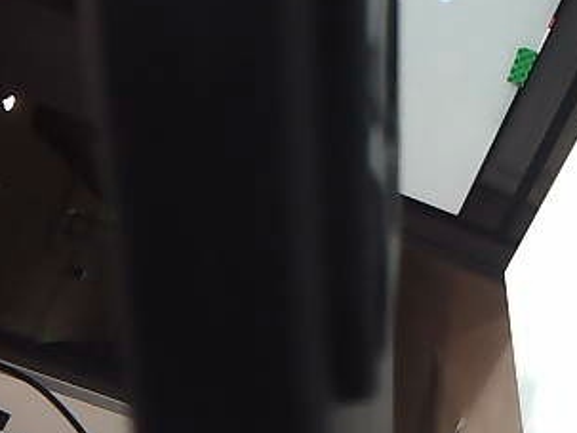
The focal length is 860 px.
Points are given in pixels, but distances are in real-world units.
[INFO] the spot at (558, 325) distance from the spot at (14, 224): 3.21 metres
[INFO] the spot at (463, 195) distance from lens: 2.86 metres
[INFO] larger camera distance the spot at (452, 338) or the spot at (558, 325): The spot at (452, 338)
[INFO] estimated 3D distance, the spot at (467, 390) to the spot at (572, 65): 1.29 metres
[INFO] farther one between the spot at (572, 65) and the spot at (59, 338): The spot at (59, 338)
